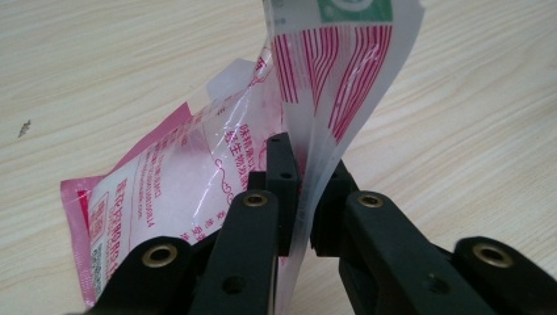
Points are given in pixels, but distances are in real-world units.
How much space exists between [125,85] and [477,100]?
10.73 inches

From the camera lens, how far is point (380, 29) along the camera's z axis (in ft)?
0.23

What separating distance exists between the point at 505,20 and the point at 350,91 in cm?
28.1

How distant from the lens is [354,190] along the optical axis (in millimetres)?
86

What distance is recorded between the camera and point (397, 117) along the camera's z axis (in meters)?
0.20

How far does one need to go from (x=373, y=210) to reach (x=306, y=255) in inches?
3.73

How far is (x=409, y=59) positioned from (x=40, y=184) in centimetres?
28.7

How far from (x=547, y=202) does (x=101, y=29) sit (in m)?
0.38

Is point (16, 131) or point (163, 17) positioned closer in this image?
point (16, 131)

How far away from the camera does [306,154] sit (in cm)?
9.3

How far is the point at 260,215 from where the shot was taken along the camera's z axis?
0.07 metres

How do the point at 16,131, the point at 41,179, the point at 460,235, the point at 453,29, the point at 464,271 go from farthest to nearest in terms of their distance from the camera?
the point at 453,29, the point at 16,131, the point at 41,179, the point at 460,235, the point at 464,271

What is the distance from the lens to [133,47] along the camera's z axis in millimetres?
254

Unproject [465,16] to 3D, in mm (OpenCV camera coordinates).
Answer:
(174, -132, 263)

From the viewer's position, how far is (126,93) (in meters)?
0.23

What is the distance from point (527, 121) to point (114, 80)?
31.3cm

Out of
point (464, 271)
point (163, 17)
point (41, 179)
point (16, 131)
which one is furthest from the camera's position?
point (163, 17)

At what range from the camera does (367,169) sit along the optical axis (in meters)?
0.18

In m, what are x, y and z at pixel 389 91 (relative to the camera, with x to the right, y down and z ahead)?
(0.085, -0.051, 0.217)

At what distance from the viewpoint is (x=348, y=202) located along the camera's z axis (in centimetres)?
7.5

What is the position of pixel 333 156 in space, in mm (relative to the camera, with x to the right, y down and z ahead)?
(16, 0, 83)

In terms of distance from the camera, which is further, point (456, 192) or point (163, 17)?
point (163, 17)

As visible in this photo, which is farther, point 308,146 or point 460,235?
point 460,235
